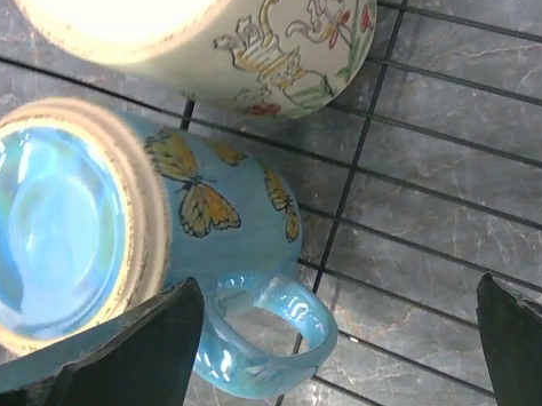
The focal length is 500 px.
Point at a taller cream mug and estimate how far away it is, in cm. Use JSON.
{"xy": [247, 30], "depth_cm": 14.6}
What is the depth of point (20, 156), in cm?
14.8
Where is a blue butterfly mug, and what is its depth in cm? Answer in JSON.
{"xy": [109, 207], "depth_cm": 14.0}
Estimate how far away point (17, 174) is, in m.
0.149
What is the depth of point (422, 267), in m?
0.253
